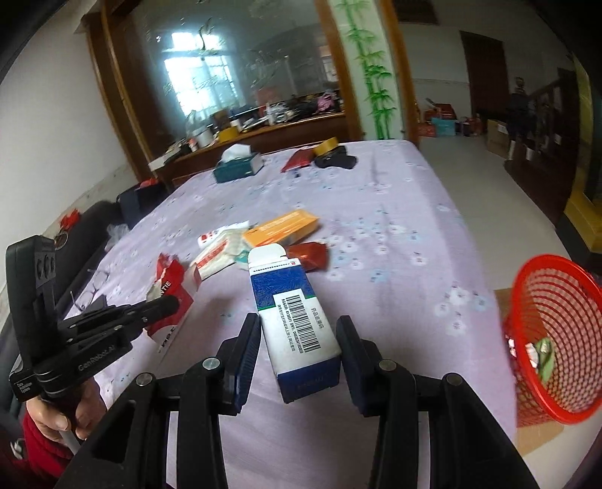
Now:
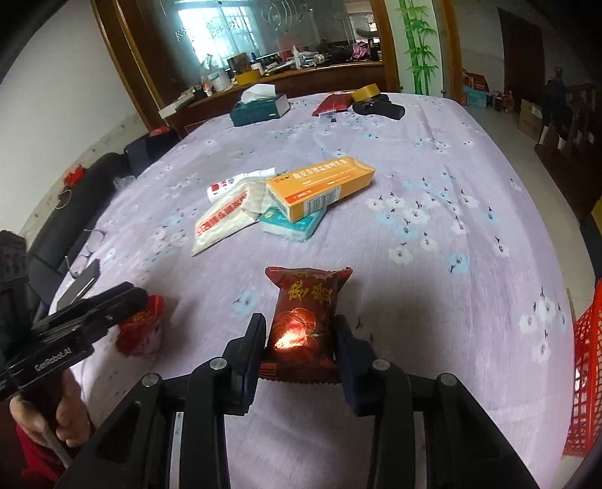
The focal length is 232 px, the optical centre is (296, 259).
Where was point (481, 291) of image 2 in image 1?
[397, 292]
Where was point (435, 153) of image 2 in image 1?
[375, 195]
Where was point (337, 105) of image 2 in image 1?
[302, 160]
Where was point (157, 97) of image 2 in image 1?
[147, 150]
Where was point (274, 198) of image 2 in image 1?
[246, 245]
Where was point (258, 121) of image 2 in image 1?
[237, 178]
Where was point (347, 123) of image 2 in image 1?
[308, 178]
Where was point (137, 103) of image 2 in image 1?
[128, 153]
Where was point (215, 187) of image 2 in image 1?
[203, 237]
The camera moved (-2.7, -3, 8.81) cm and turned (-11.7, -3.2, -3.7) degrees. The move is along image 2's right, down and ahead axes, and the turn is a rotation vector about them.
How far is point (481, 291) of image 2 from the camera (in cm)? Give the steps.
Same point in image 1: (397, 292)
Lens distortion: too large to triangulate
Estimated depth ≈ 13.9 cm
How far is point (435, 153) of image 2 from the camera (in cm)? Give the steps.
Same point in image 1: (375, 195)
Lens distortion: too large to triangulate
Estimated depth ≈ 26.6 cm
